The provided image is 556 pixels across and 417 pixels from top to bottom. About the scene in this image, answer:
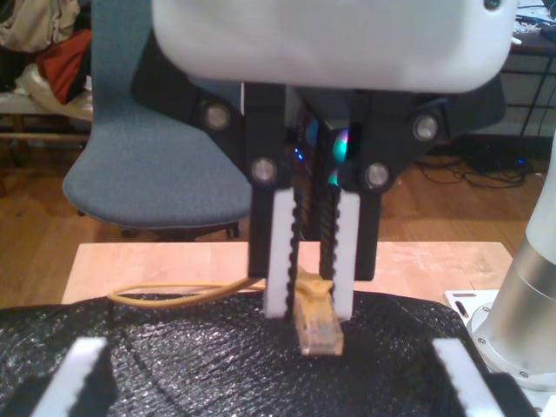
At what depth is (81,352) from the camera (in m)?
0.127

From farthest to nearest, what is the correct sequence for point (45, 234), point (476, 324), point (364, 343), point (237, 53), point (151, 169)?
1. point (45, 234)
2. point (151, 169)
3. point (476, 324)
4. point (364, 343)
5. point (237, 53)

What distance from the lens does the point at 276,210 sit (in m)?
0.158

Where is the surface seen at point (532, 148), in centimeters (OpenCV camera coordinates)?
(110.0, -27.6, 232.3)

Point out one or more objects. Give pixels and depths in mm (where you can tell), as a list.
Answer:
- held plug (318,329)
- blue chair (157,165): 1316 mm

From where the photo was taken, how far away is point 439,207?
205.4 centimetres

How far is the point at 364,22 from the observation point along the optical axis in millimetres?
113

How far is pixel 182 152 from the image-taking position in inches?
54.06

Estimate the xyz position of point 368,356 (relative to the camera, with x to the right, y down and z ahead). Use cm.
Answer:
(8.0, 12.8, 47.4)

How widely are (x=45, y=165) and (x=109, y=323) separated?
183.8 centimetres

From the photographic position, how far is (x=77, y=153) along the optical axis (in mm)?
2201

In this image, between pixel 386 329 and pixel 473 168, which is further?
pixel 473 168

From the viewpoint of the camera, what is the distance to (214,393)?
429 mm

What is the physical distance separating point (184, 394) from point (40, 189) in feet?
5.823

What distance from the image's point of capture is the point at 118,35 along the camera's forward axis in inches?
50.17

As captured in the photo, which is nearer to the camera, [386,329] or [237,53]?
[237,53]

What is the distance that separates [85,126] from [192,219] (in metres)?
1.125

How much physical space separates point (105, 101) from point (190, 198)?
1.245 feet
